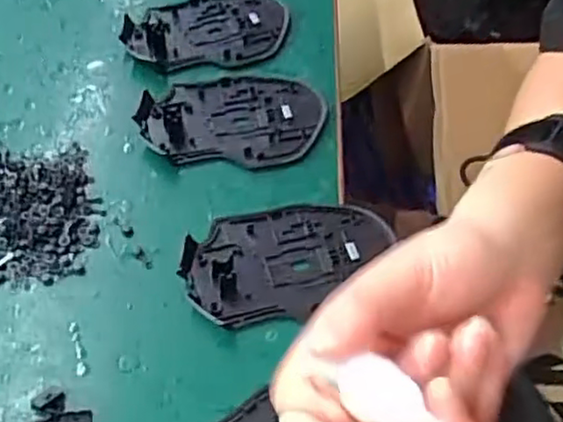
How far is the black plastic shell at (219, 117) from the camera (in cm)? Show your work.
Edge pixels: (133, 119), (327, 119)
True size ~ 12.2 cm
Apparent size = 327 - 133 = 194 px
Focal length ~ 660 px
Depth = focal length * true size / apparent size = 660 * 12.2 / 194 = 41.5 cm
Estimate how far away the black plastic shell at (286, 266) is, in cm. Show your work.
Edge pixels: (178, 276), (395, 238)
True size ~ 11.9 cm
Apparent size = sqrt((395 - 178)**2 + (276 - 238)**2) = 220 px
Depth = focal length * true size / apparent size = 660 * 11.9 / 220 = 35.7 cm
